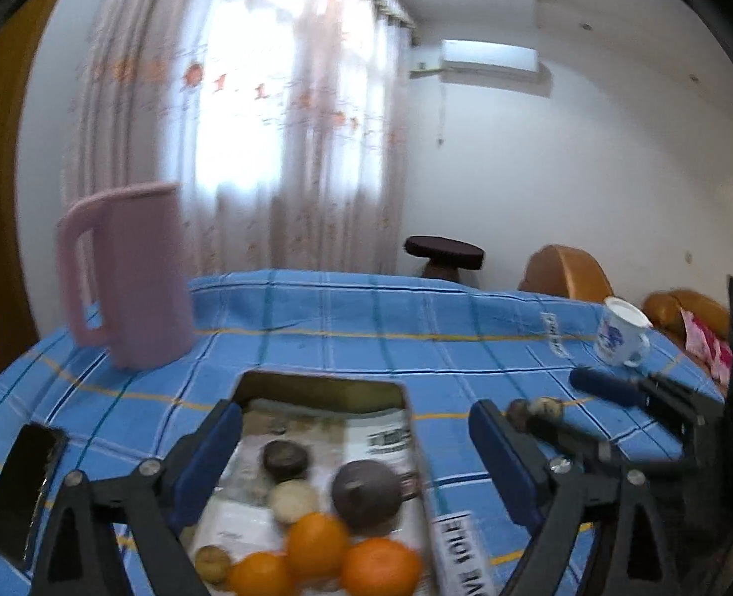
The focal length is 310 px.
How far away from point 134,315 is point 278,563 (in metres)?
0.297

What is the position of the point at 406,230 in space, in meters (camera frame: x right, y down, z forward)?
(0.356, -0.601, 2.641)

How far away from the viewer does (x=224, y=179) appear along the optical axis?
1.052m

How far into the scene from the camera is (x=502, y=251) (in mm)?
2398

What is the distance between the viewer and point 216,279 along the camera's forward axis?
0.442 meters

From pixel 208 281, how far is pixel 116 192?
0.233 meters

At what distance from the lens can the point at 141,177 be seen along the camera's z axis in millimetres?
694

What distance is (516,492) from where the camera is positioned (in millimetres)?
68

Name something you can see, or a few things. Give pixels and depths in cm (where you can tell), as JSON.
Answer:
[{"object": "pink jug", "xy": [128, 278], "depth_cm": 25.9}, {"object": "metal tray", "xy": [323, 378], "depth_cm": 25.8}, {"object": "small brown-green fruit", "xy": [212, 562], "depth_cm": 10.3}, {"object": "black phone", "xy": [24, 488]}]

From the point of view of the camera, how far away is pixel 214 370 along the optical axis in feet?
1.016

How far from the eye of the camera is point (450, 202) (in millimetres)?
2459

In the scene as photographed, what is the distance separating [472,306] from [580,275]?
3.807 ft

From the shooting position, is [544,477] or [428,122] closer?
[544,477]

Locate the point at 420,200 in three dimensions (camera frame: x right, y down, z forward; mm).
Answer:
(472, -852, 2533)

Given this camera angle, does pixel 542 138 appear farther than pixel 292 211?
Yes

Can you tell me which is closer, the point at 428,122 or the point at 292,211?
the point at 292,211

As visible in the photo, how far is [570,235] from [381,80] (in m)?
1.929

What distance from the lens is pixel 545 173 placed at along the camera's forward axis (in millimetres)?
2057
